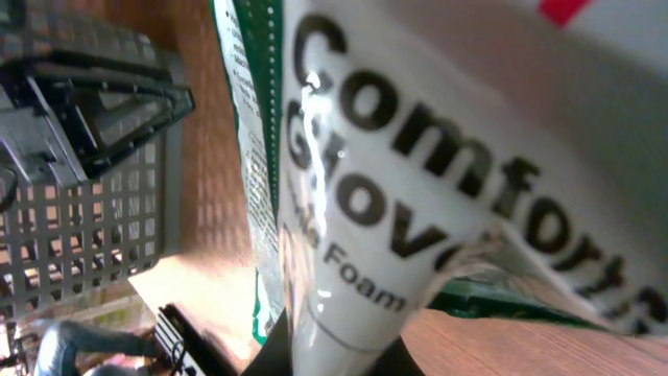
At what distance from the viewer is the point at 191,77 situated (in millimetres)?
491

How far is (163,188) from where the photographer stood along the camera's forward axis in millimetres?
511

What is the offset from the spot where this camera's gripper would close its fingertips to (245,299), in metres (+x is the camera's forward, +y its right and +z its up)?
(0.352, -0.112, -0.114)

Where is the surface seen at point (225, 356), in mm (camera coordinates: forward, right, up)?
(495, -154, -250)

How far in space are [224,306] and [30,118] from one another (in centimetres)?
36.5

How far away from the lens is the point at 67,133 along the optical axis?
18.9 cm

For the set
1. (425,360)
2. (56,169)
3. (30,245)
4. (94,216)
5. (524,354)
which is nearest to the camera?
(56,169)

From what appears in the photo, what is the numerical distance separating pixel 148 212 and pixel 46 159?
0.318m

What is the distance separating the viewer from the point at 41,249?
1.293 ft

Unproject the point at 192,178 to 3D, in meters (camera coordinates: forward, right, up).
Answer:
(0.512, -0.210, 0.013)

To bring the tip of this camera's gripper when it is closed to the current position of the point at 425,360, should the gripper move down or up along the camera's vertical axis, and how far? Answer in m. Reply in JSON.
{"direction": "down", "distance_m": 0.112}

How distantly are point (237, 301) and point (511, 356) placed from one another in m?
0.341

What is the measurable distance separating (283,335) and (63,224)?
463 millimetres

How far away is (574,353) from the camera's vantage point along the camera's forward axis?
0.707 feet

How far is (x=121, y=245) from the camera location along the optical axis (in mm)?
470

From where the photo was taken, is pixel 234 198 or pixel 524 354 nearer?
pixel 524 354

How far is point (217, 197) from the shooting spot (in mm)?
471

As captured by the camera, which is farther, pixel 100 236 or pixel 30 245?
pixel 100 236

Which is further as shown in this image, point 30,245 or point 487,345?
point 30,245

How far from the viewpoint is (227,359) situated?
1.617 feet

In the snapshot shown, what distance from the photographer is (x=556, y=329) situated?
0.725 ft

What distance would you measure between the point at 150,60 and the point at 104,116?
31.5cm

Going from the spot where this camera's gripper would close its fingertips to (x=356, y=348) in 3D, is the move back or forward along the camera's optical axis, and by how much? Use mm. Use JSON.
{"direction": "back", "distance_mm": 36}

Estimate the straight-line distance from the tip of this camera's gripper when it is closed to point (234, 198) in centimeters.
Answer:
37.3

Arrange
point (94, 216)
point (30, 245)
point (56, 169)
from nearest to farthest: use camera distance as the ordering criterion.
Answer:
1. point (56, 169)
2. point (30, 245)
3. point (94, 216)

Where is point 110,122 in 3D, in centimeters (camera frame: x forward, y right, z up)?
(20.3, -13.3, 3.9)

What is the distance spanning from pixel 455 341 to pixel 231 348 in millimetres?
341
